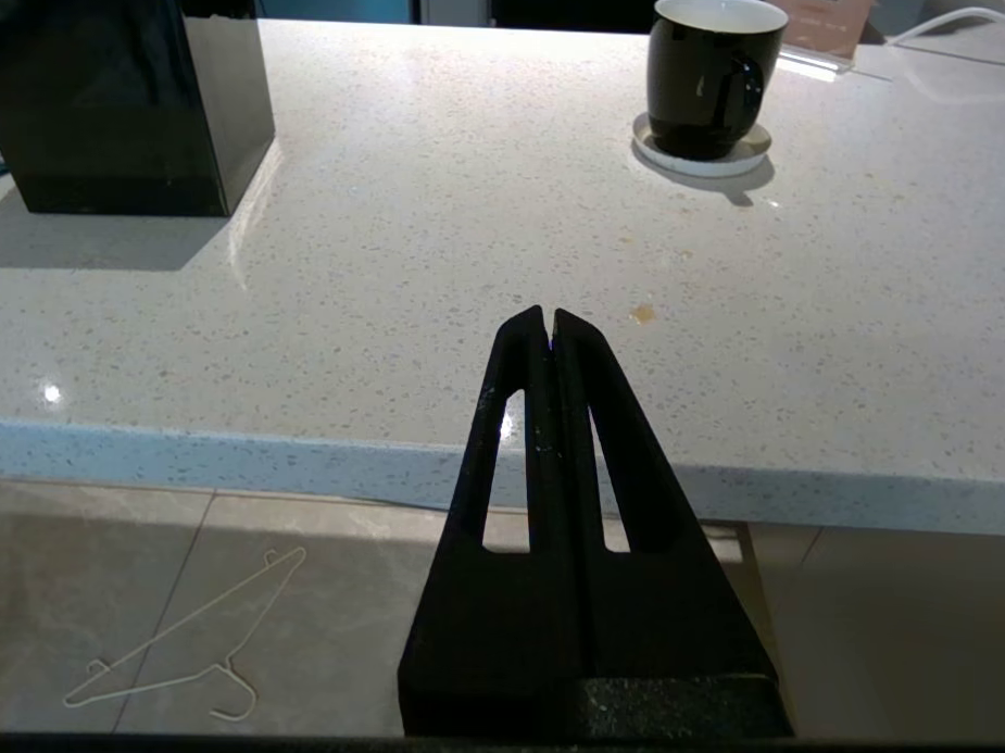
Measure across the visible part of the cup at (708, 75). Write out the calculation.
Actual size ~ 8.5 cm
Endpoints: (647, 65), (766, 86)
Size in the image = sqrt((766 - 647)**2 + (86 - 65)**2) = 121 px
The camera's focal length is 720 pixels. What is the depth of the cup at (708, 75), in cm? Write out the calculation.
Distance from the camera = focal length * actual size / size in the image = 720 * 8.5 / 121 = 50.6 cm
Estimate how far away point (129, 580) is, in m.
1.211
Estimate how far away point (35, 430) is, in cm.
33.2
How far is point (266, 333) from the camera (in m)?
0.382
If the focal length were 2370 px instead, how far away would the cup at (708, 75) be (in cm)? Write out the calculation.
Distance from the camera = focal length * actual size / size in the image = 2370 * 8.5 / 121 = 166.5 cm
